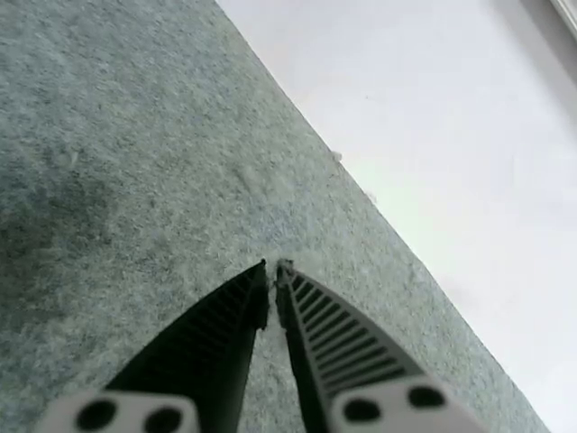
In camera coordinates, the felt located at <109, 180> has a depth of 238 millimeters.
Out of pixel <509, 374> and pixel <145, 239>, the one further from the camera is pixel <509, 374>.
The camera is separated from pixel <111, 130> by 260 millimeters.
